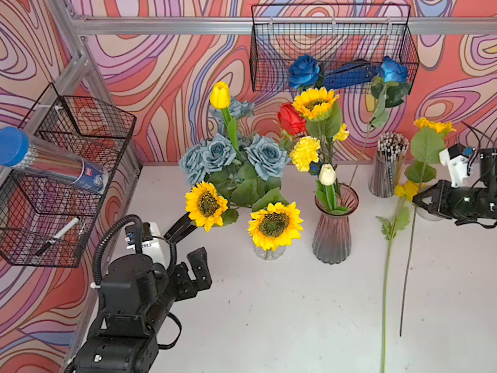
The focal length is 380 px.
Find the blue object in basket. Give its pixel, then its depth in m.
(357, 72), 0.908 m
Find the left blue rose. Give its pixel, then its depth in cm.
(304, 71), 75.5 cm
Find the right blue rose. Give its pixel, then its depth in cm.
(390, 86), 77.6 cm
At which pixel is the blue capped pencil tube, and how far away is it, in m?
(11, 146), 0.640 m
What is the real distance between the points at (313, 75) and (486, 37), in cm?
50.6
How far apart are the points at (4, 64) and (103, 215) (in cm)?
46.4
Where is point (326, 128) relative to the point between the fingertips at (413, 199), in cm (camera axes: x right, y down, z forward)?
-19.2, -14.2, -6.1
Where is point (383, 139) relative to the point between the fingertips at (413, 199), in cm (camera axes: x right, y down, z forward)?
-2.5, -16.0, 19.8
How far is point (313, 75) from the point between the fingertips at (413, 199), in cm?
33.4
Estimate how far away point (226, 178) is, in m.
0.77
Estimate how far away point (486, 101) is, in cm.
109.8
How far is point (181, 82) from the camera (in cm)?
104.7
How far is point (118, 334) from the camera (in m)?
0.51
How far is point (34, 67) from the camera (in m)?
0.81
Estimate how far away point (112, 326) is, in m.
0.51
